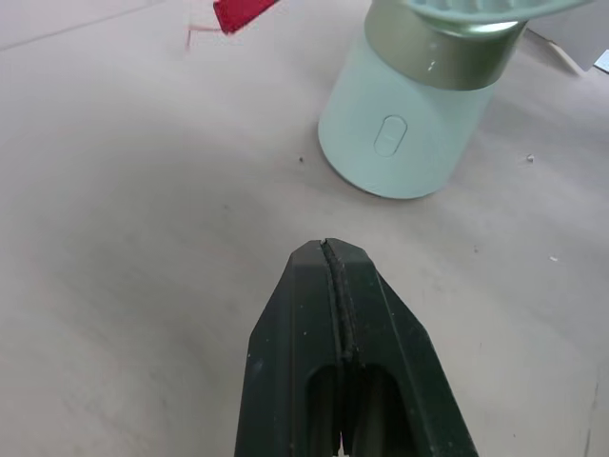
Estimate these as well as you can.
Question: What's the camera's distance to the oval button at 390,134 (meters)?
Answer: Its depth is about 0.171 m.

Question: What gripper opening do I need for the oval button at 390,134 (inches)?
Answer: Something like 0.4 in.

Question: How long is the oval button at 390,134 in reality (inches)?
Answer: 0.8 in.

